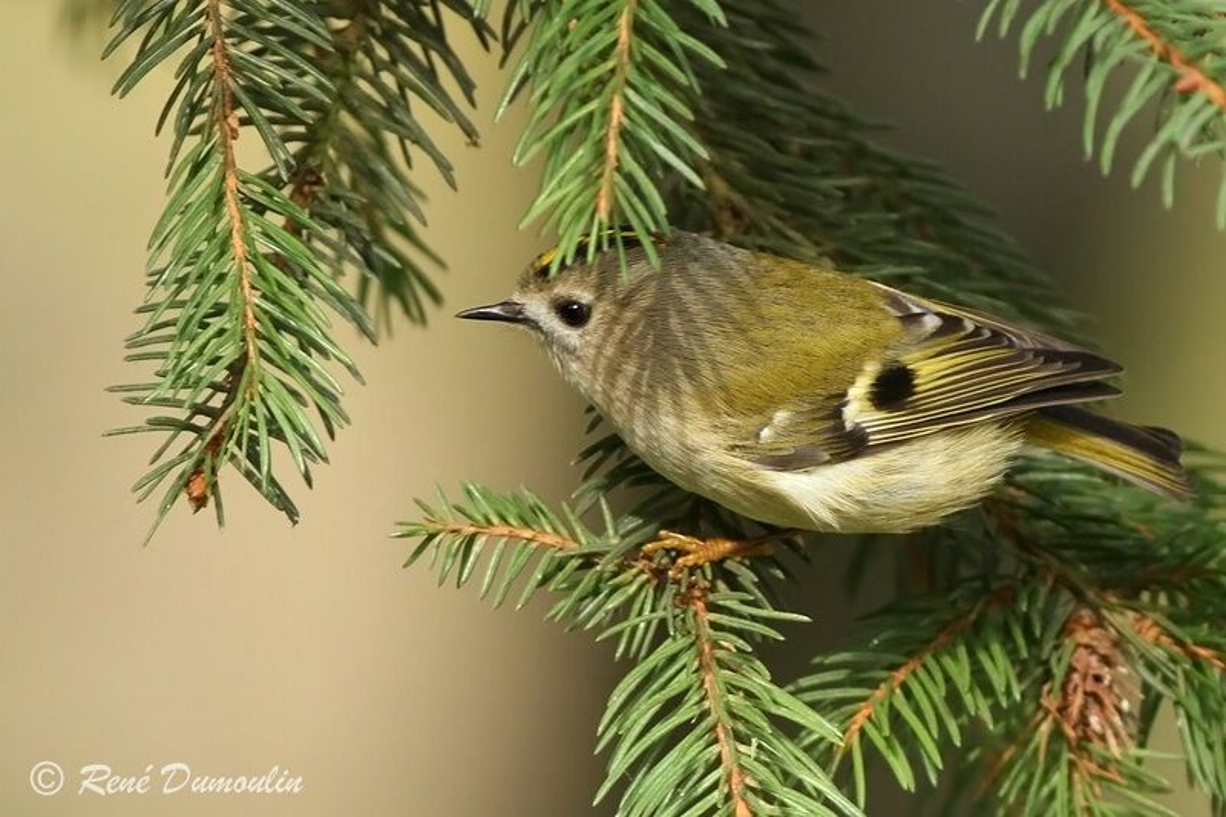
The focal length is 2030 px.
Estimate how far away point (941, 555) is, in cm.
24.7
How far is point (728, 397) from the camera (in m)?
0.235
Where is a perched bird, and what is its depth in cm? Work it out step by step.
Pixel: (820, 385)
Endpoints: (465, 311), (1176, 459)
Size in pixels = √((1176 − 465)² + (459 − 311)²) = 726 px
Real size ≈ 8.5 cm
Depth = focal length × real size / size in pixels = 2030 × 8.5 / 726 = 23.8 cm
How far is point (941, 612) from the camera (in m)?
0.215
